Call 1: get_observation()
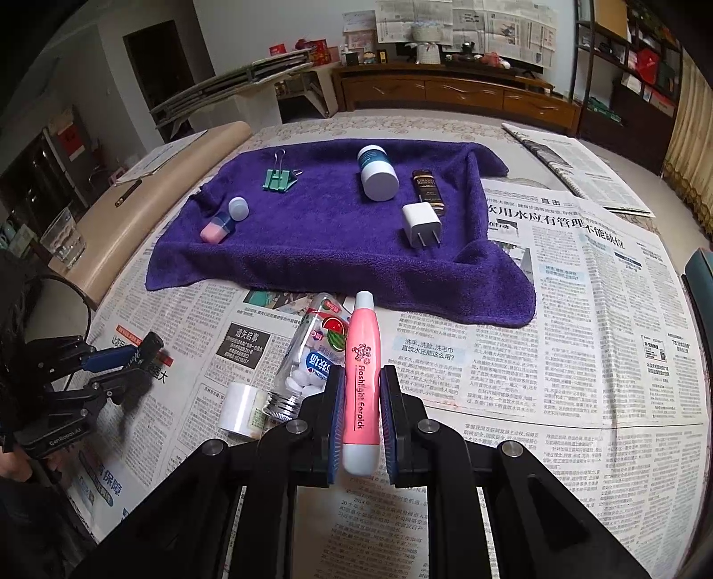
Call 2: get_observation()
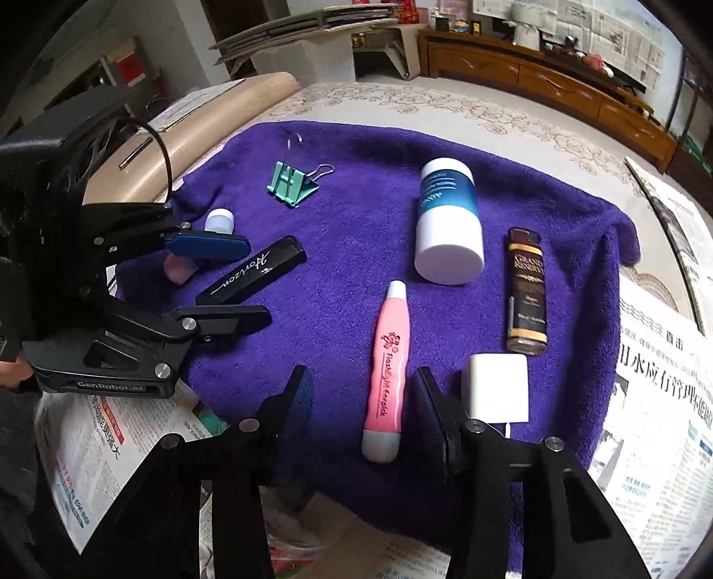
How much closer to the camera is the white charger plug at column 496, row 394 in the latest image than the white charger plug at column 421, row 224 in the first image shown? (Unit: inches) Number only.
4
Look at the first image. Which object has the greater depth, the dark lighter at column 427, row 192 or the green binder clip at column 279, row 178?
green binder clip
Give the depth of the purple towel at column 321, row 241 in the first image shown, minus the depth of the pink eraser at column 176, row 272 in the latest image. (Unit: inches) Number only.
3
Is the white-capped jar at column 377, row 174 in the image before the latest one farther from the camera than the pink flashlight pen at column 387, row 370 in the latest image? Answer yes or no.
Yes.
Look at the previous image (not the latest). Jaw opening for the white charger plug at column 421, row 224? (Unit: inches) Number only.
1
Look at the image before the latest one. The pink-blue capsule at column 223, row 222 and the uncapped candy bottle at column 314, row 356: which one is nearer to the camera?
uncapped candy bottle
